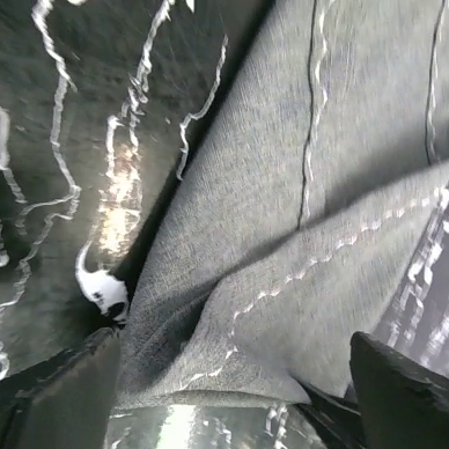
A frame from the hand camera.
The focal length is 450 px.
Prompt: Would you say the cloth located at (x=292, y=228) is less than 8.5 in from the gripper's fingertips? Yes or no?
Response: yes

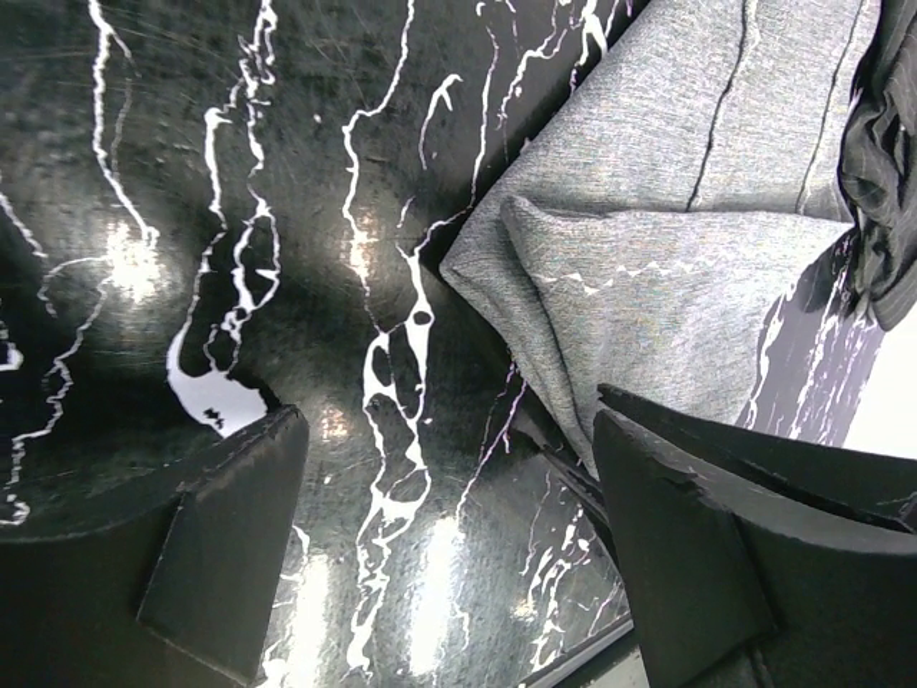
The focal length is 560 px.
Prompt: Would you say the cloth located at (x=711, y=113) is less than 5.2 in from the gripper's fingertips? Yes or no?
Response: no

